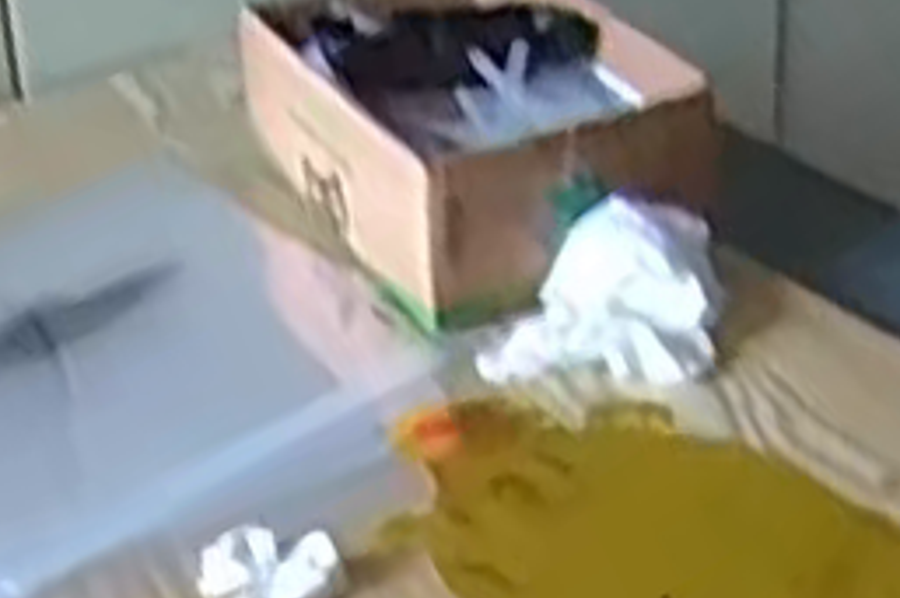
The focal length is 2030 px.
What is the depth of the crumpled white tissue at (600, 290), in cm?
72.1
